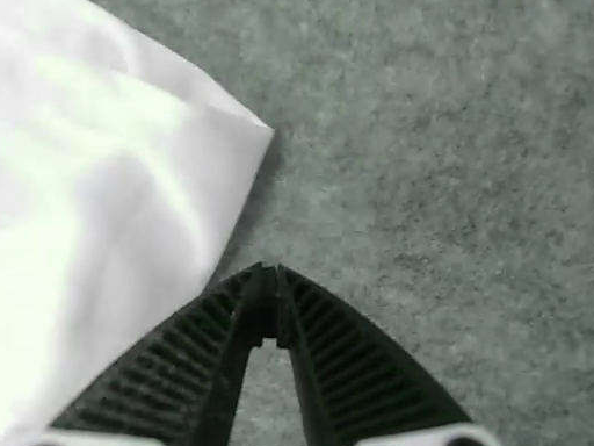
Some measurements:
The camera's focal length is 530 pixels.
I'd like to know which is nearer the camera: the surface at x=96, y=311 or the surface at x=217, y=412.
surface at x=217, y=412
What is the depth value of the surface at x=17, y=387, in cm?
17.3
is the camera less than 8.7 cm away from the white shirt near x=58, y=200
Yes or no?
no
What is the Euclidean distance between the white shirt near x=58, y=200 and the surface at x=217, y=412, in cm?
9.7
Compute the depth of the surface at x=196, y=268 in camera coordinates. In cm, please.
16.3
